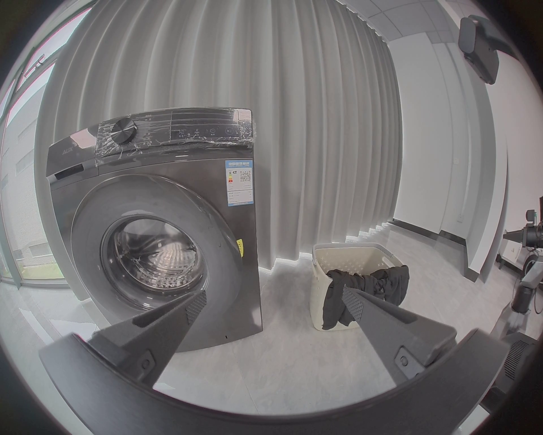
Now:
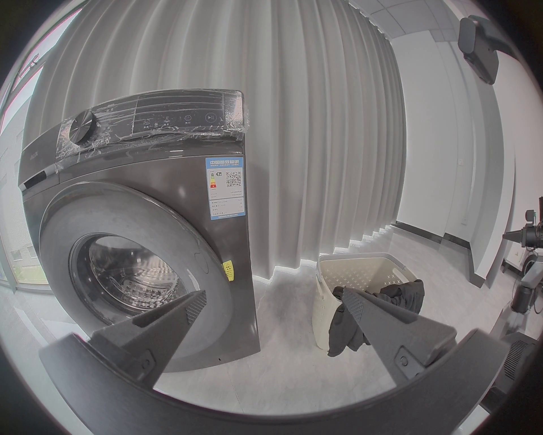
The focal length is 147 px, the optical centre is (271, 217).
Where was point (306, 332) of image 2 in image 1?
[304, 316]
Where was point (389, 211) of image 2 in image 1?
[385, 209]
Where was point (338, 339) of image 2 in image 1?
[330, 313]
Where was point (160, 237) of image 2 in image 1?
[190, 218]
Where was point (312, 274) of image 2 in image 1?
[310, 265]
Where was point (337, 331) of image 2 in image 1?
[329, 305]
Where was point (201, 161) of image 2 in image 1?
[222, 162]
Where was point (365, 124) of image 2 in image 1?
[361, 126]
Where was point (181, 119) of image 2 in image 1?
[207, 131]
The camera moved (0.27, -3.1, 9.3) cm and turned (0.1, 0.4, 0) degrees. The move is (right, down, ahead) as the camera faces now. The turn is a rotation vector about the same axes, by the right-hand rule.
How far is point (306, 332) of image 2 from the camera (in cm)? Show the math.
In image 1: (304, 316)
Lens distortion: too large to triangulate
Depth by eye ~ 57.0 cm
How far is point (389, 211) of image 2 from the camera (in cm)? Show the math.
In image 1: (385, 209)
Lens distortion: too large to triangulate
Depth by eye ~ 157.5 cm
